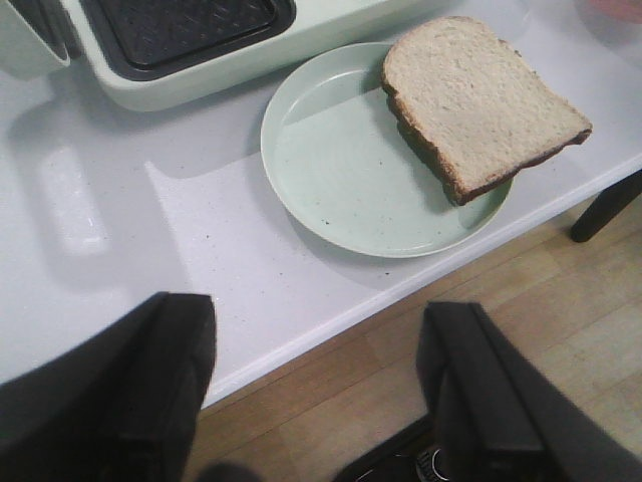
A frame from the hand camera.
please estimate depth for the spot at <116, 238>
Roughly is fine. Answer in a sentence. From the look of it, the spot at <116, 238> is 342 mm from the camera.
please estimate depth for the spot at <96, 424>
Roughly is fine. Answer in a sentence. From the look of it, the spot at <96, 424> is 75 mm from the camera.
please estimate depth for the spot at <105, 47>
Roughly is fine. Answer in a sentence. From the look of it, the spot at <105, 47> is 333 mm from the camera.
